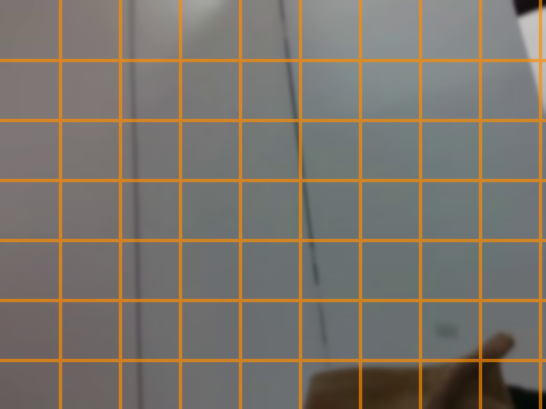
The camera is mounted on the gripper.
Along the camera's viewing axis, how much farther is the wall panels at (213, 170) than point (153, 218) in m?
0.13 m
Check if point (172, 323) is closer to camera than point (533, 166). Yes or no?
Yes
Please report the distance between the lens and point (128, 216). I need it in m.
0.58 m
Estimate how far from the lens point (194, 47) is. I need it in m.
0.78 m
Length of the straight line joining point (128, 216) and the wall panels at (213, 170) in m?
0.18 m
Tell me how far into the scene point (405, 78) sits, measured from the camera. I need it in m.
0.91 m
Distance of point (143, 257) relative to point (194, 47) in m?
0.36 m
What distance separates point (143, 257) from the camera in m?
0.58 m
